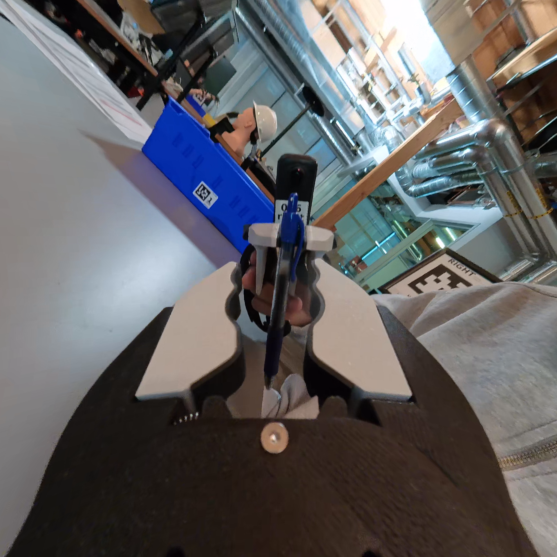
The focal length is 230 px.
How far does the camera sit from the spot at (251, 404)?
0.202 metres
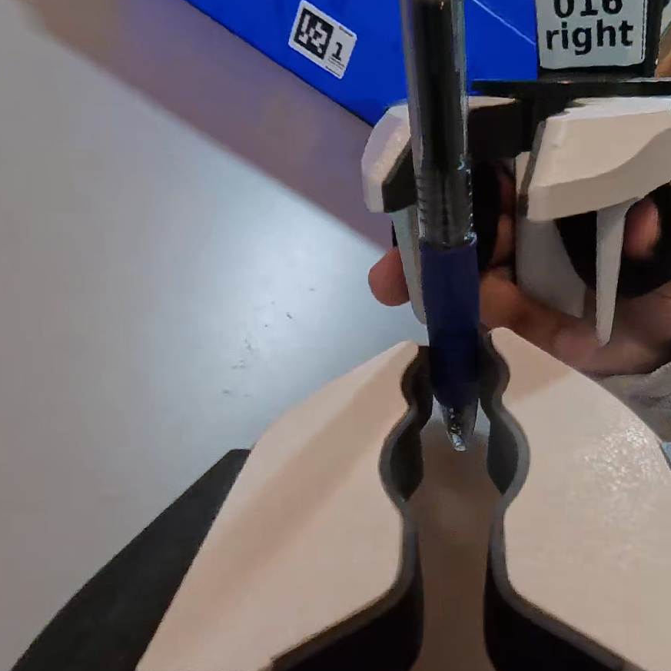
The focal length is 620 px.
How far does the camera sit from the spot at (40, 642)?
0.073 metres
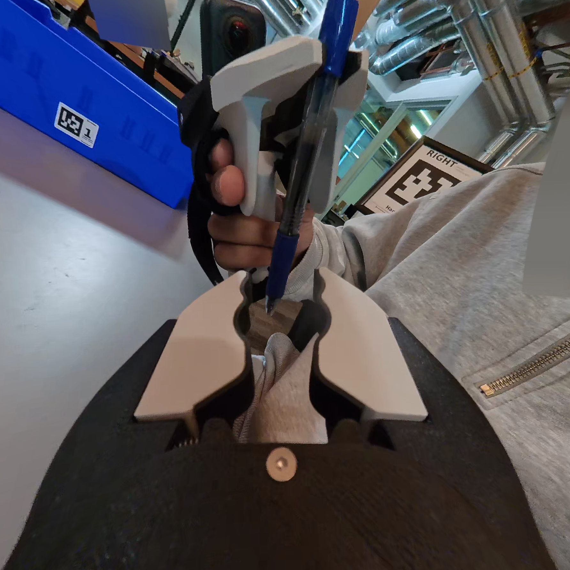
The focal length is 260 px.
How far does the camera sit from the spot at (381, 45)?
3.168 metres
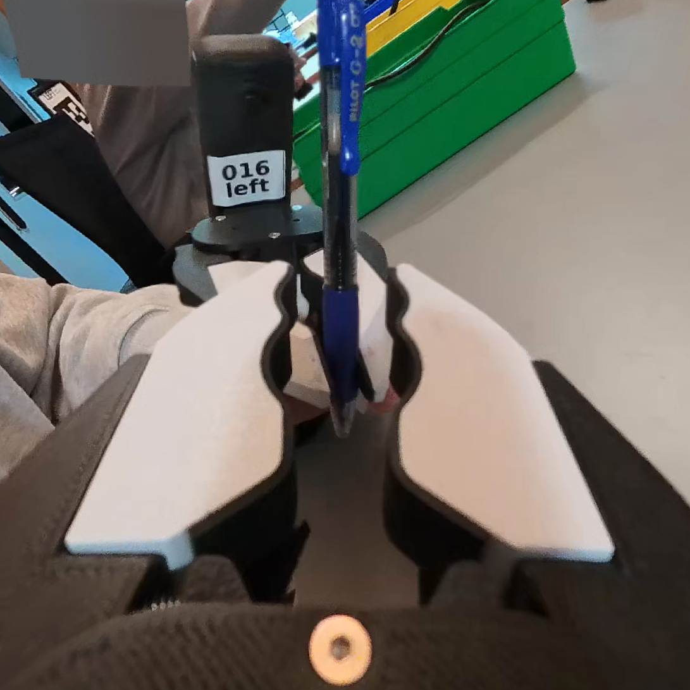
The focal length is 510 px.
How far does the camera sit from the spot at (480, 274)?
0.321 metres
